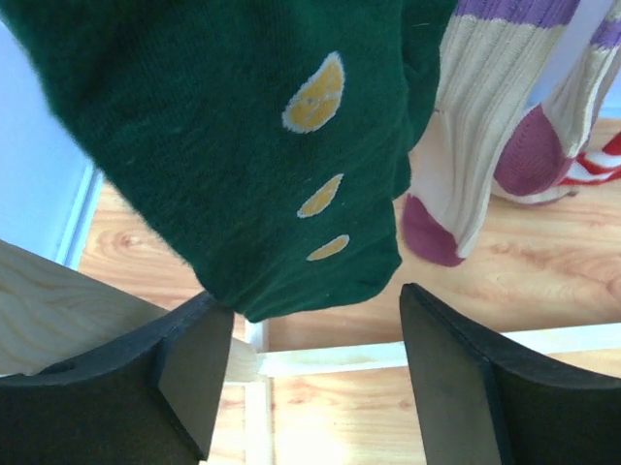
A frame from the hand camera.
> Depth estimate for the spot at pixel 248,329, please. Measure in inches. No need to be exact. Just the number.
12
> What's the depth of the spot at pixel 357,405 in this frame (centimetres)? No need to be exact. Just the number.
29
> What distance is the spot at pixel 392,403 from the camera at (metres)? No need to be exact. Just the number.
0.29
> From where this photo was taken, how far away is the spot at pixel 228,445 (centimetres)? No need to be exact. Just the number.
29
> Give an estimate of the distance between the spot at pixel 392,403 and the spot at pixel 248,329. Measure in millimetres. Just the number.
116
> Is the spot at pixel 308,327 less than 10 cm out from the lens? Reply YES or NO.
NO.
